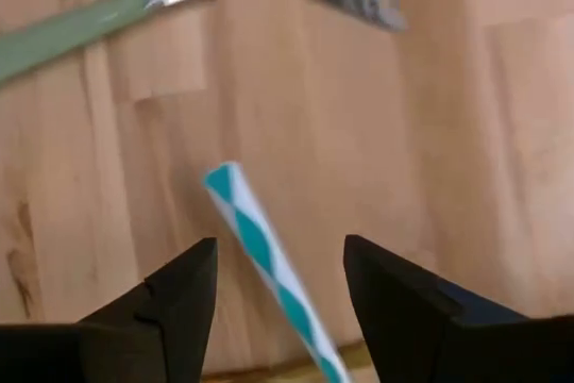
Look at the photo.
How much further along its pointing direction must the tool tip go to reach the level of the green handle?
Roughly 7.2 centimetres.
What left-right shift would put the TCP in line with the green handle?
Just about 11.0 centimetres left.
I want to point straight at the green handle. In my camera view, up or down?
Head up to aim at the green handle.
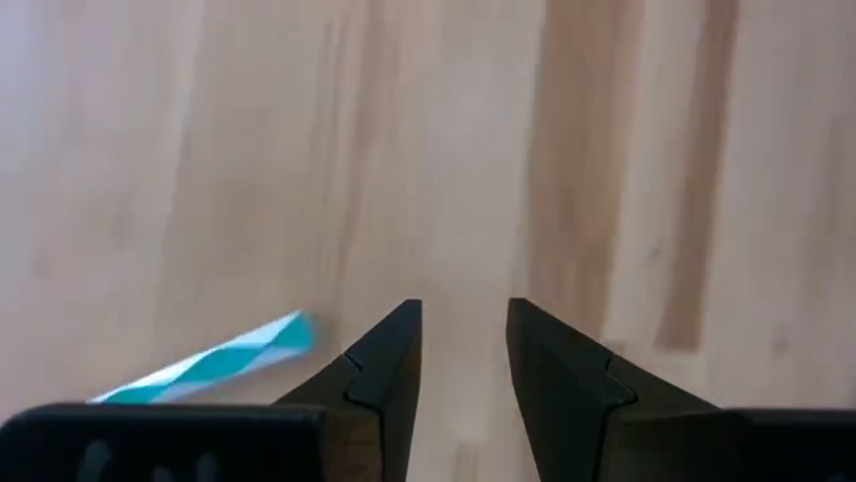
How much further along its pointing direction must the tool tip go to reach the level of the teal-and-white striped strip?
Roughly 3.4 centimetres.
What left-right shift would put the TCP in line with the teal-and-white striped strip?
Just about 8.8 centimetres left.
I want to point straight at the teal-and-white striped strip. In my camera view, up or down?
Head down to aim at the teal-and-white striped strip.
